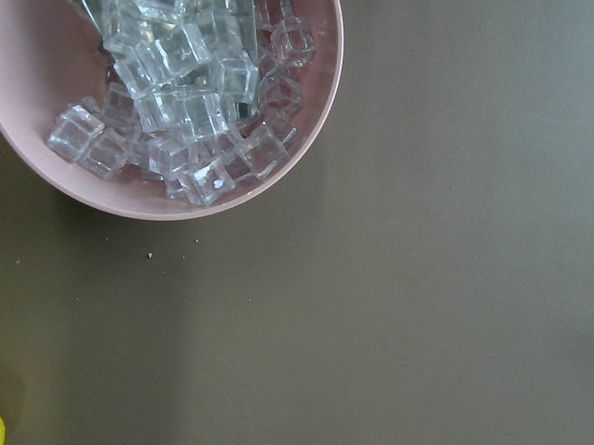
The photo places pixel (x=330, y=312) at a depth of 34.1cm.
The photo places pixel (x=183, y=253) at a depth of 33.2cm.
The photo places pixel (x=574, y=158) at a depth of 34.7cm.
The photo places pixel (x=199, y=357) at a depth of 33.6cm.
The photo places pixel (x=513, y=109) at a depth of 34.3cm.
